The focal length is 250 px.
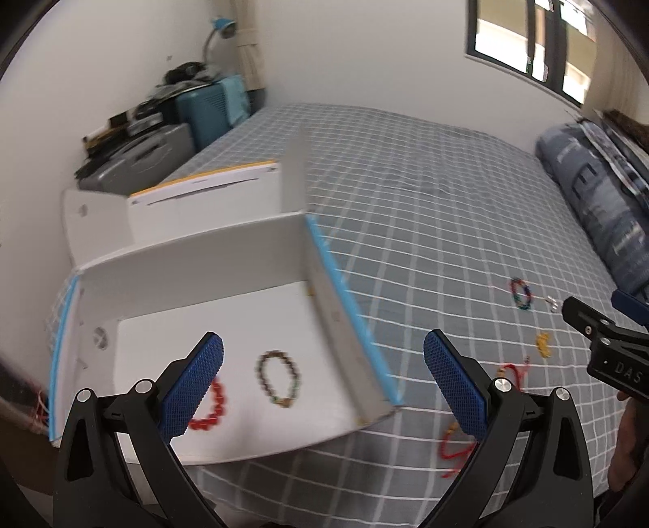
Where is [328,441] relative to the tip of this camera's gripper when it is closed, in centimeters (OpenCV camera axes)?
(0.6, 15.1, 8.9)

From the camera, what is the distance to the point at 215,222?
469mm

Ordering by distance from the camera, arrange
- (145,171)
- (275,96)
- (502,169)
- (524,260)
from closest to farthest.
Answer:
(524,260)
(145,171)
(502,169)
(275,96)

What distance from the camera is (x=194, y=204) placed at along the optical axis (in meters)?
0.45

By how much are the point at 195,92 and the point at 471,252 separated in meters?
1.06

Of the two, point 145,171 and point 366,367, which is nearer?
point 366,367

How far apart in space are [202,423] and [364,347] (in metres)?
0.20

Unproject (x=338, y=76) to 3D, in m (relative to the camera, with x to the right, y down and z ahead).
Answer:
(0.074, -0.892, 0.921)

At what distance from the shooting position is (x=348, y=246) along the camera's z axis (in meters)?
0.43

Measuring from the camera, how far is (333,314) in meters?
0.26

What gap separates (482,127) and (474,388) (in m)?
1.28

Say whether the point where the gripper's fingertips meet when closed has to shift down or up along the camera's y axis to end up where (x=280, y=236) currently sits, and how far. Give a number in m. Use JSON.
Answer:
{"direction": "up", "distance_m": 0.071}

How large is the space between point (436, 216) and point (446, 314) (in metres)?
0.27

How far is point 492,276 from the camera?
385mm

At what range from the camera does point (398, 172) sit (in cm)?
66.7

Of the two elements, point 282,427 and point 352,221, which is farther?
point 352,221

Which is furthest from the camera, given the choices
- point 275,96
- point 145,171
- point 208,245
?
point 275,96

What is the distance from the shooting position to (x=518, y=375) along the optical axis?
0.25m

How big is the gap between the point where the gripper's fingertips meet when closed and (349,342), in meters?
0.11

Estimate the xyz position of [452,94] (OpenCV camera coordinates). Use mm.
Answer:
(588, -780, 814)

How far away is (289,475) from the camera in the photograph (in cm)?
19.0

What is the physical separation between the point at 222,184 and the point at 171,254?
247 mm

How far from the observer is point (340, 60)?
2.815 ft

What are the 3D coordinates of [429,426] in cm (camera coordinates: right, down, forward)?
(12.2, 18.2, 22.4)

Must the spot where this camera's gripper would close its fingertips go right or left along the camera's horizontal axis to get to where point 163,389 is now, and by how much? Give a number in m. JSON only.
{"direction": "left", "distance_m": 0.053}

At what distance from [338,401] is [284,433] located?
7.1cm

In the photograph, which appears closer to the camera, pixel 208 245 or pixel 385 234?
pixel 208 245
